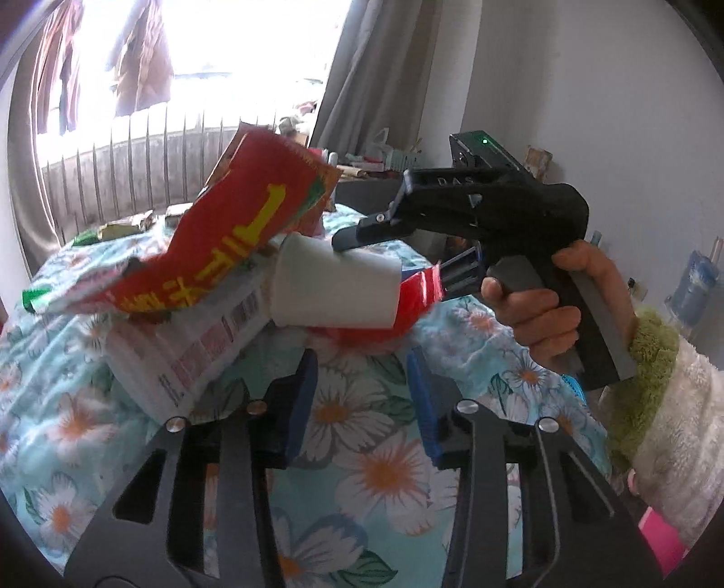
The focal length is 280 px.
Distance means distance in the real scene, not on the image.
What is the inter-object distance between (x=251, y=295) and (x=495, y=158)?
0.20 meters

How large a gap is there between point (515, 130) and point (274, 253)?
6.566 feet

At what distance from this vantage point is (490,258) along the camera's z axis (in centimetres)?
18.3

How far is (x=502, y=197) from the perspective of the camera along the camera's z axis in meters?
0.15

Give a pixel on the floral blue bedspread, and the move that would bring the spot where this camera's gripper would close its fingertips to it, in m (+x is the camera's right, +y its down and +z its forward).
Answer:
[362, 434], offset (-0.001, 0.051, 0.017)

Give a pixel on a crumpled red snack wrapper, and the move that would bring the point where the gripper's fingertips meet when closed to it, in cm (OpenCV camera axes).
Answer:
(235,244), offset (-4.7, -5.1, -3.6)

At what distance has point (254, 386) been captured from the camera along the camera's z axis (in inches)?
6.41

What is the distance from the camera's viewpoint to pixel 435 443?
2.74 inches

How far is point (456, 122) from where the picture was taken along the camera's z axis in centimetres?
124.1

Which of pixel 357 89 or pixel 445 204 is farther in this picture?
pixel 357 89

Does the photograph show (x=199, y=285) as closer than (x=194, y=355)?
Yes

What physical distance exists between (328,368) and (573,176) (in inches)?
74.95

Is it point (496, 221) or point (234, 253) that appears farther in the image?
point (496, 221)

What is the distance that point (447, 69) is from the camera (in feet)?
3.77

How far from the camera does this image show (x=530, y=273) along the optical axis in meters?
0.16

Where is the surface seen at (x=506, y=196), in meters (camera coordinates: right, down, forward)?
(0.085, -0.055, 0.145)

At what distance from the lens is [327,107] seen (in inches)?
45.32

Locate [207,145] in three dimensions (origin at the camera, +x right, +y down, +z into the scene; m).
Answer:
(-1.223, -1.118, 1.716)

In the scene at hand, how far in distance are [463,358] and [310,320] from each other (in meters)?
0.13
